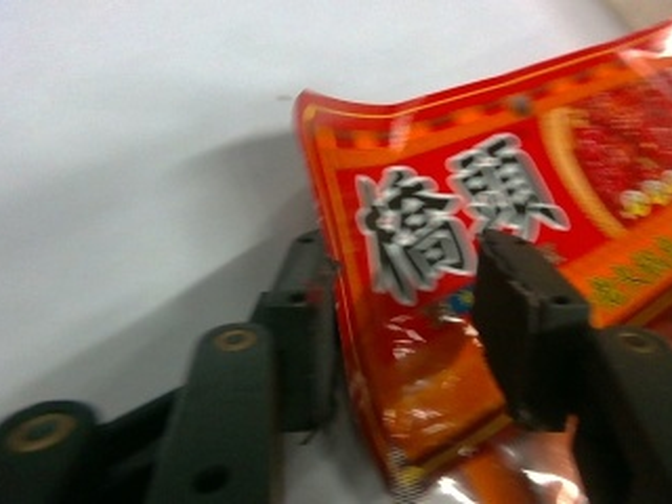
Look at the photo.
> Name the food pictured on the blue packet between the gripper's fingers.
The packet is red and orange rather than blue, and it pictures a reddish food that I can't identify for certain.
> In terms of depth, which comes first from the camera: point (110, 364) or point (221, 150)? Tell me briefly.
It looks like point (110, 364) is nearer.
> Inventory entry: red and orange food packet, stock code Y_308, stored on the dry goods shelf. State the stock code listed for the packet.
Y_308
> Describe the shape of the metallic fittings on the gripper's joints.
Round, like small rings
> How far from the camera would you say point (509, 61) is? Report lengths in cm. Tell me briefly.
16.5 cm from the camera.
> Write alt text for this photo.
A black robotic gripper straddles the corner of a shiny red and orange packet with large Chinese characters, on a white surface.
